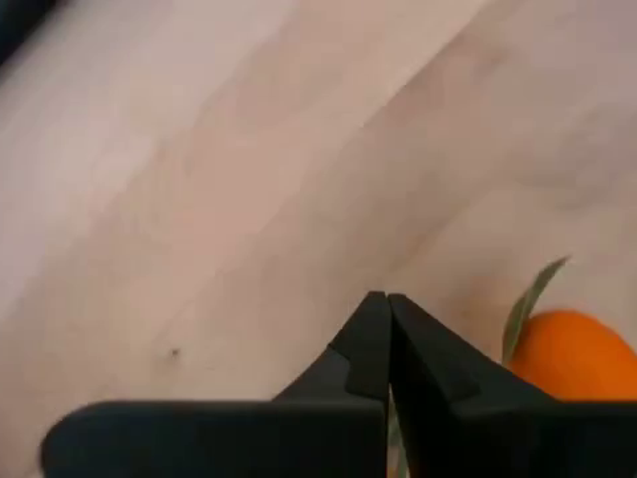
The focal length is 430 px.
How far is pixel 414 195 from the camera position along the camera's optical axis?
148 millimetres

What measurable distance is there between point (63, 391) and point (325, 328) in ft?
0.34

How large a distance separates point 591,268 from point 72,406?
0.652 ft

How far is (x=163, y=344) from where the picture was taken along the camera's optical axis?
16.3 centimetres

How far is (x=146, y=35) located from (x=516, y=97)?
13.1cm

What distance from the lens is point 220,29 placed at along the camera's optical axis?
15.3 cm

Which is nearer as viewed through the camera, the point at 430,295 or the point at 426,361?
the point at 426,361

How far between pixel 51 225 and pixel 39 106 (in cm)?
4.3

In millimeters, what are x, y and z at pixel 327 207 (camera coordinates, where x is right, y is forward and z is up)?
(3, 152, 11)

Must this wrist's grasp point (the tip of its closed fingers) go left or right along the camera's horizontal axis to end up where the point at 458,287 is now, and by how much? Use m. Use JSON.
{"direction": "right", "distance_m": 0.032}

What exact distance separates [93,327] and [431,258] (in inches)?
5.06

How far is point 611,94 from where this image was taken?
0.453ft

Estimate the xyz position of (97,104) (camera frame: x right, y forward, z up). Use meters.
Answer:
(-0.080, 0.160, 0.049)

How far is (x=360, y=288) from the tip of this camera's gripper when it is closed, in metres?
0.04

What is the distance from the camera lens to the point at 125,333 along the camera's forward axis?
165 millimetres

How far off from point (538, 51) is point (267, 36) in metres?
0.09

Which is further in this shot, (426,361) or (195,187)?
(195,187)

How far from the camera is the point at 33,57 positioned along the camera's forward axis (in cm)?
16.2

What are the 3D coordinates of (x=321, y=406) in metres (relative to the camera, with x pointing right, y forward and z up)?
(0.000, 0.035, -0.014)

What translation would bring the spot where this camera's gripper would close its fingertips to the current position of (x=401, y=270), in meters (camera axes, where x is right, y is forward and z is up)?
(0.012, 0.042, 0.009)

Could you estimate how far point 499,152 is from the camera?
144mm

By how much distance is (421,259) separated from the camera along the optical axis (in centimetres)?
14.9

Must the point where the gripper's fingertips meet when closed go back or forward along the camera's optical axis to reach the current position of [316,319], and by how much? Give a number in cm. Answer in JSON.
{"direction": "forward", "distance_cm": 4.7}

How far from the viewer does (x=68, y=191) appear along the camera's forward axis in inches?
6.45
